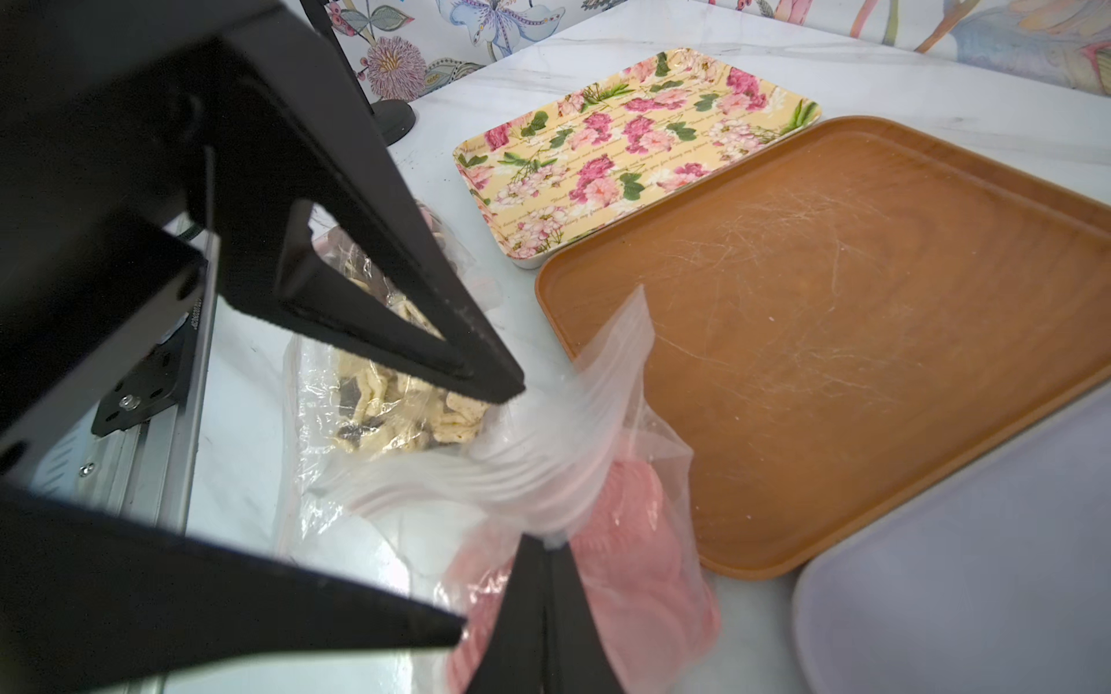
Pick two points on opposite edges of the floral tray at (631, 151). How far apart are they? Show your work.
Real span ≈ 30.0 cm
Edge pixels: (481, 214), (752, 74)
Span in the image = √((752 − 481)² + (214 − 74)²) = 305 px
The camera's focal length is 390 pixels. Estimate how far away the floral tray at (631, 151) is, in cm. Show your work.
Distance = focal length × real span ÷ span in the image = 390 × 30.0 ÷ 305 = 38.4 cm
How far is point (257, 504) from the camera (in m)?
0.243
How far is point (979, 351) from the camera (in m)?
0.201
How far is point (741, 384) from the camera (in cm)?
21.8
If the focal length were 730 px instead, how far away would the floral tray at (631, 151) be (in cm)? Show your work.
Distance = focal length × real span ÷ span in the image = 730 × 30.0 ÷ 305 = 71.8 cm
